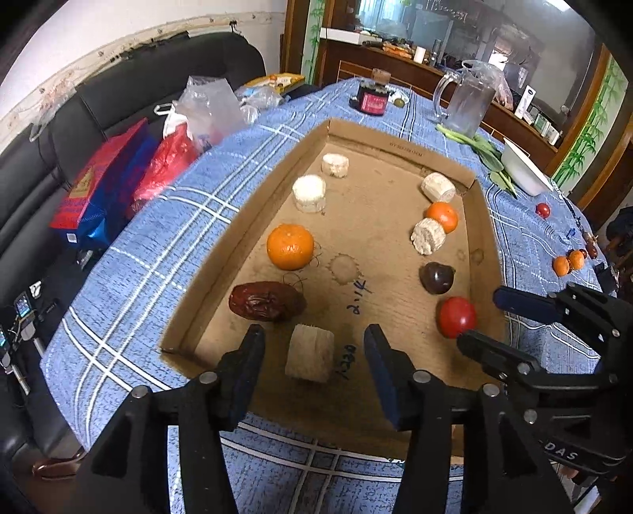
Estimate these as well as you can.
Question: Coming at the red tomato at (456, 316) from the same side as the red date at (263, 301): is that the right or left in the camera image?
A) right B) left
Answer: B

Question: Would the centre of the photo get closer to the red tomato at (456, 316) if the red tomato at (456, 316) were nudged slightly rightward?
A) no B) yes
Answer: A

